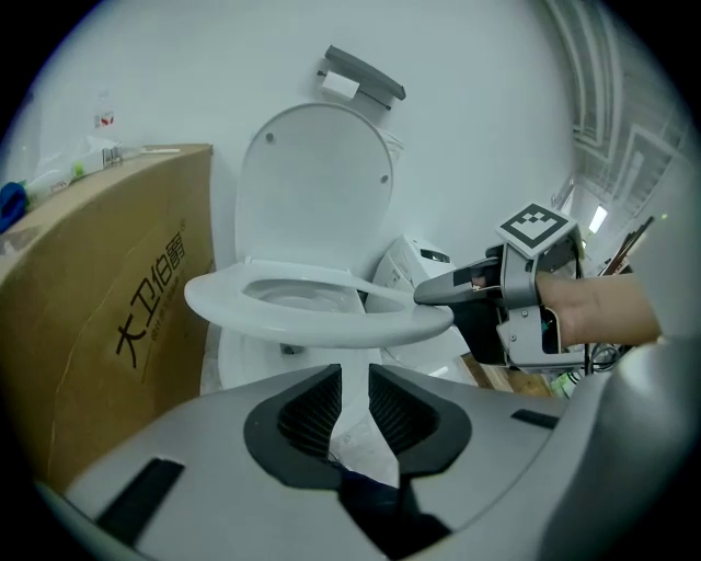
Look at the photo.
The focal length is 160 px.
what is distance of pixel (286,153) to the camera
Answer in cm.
27.3
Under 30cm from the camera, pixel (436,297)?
Yes
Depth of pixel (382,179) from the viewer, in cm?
36.7
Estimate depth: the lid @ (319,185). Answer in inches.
13.3
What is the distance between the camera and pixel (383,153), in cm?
32.9
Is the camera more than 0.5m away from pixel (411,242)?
Yes
